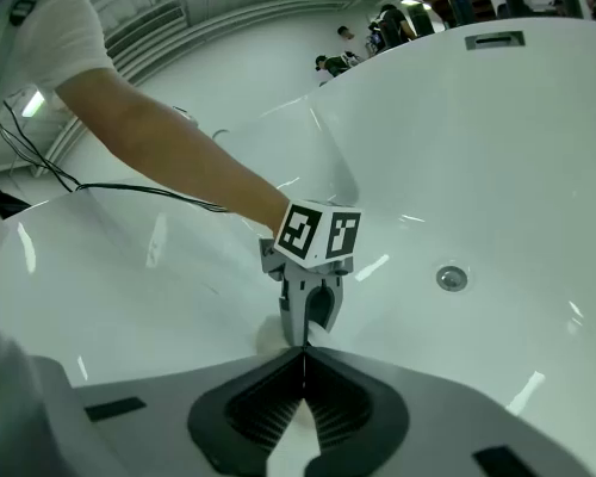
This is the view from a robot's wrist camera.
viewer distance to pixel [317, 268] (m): 0.205
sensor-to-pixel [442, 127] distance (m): 0.302
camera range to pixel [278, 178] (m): 0.771
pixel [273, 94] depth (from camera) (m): 2.454
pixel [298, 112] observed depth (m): 0.726
